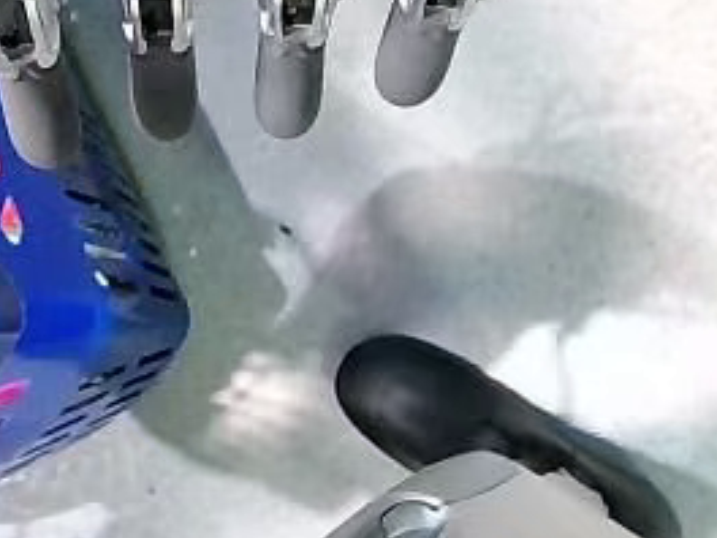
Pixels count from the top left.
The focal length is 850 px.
Compute the depth of point (691, 324) in camera coordinates. (Unit: centimetres)
56.6 cm.
Which is further into the scene, point (28, 427) or point (20, 85)?
Point (28, 427).
If I drew a straight line from point (403, 419) to point (20, 85), how long would it be? (Unit: centimetres)
40.5 cm.
In this picture, how far from the camera is point (403, 419)? (Unit: centimetres)
52.4 cm.
Is distance camera to point (283, 417) smaller than 80 cm? Reply YES or NO.
YES.
If I'm looking through this camera, how far away is point (324, 251)? (Unit: centimetres)
59.7 cm.
How far is it from point (283, 417) over to point (590, 460)? (Unit: centimetres)
19.6 cm.
